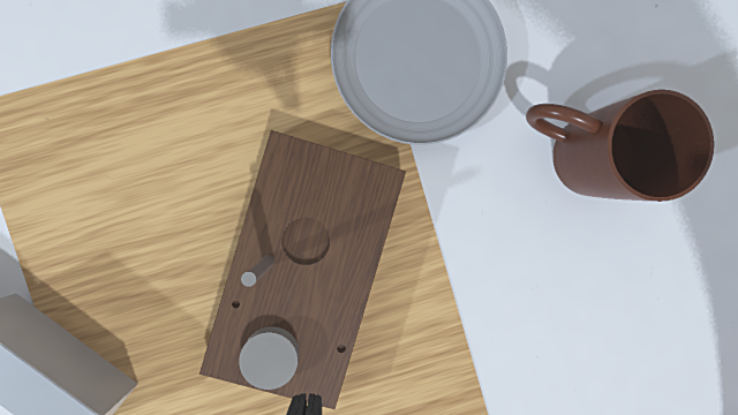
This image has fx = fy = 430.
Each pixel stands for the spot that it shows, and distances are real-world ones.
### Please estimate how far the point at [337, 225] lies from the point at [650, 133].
25 cm

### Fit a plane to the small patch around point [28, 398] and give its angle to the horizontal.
0°

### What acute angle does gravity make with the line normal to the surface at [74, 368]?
90°

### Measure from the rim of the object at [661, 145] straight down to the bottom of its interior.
7 cm

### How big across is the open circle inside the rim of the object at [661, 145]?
7 cm

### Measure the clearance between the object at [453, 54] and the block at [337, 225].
2 cm

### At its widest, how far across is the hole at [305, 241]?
3 cm

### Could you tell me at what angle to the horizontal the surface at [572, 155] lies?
88°

